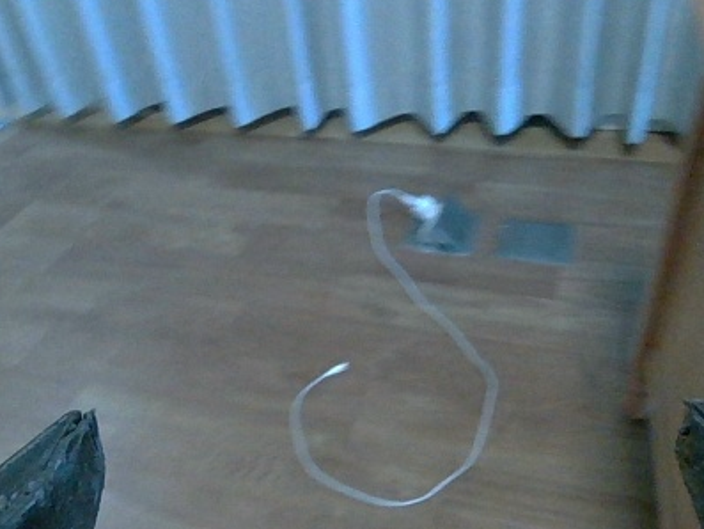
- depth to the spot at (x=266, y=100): 1.63 m
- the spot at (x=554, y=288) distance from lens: 1.14 m
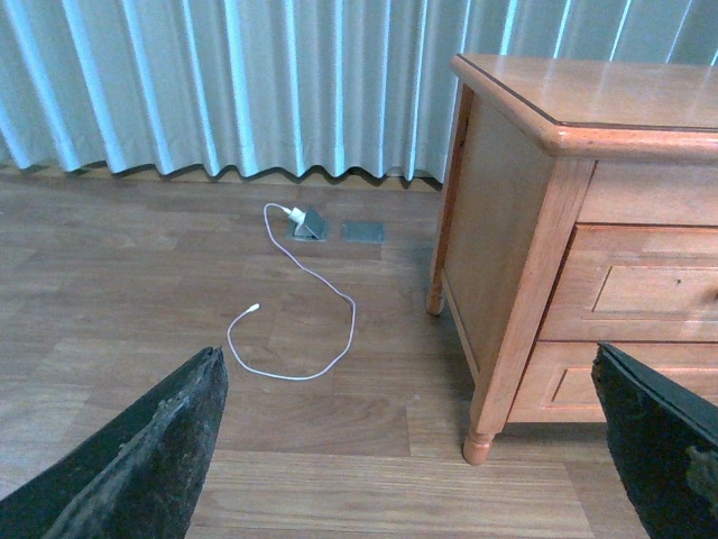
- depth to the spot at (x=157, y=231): 1.26 m
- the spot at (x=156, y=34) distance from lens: 1.29 m
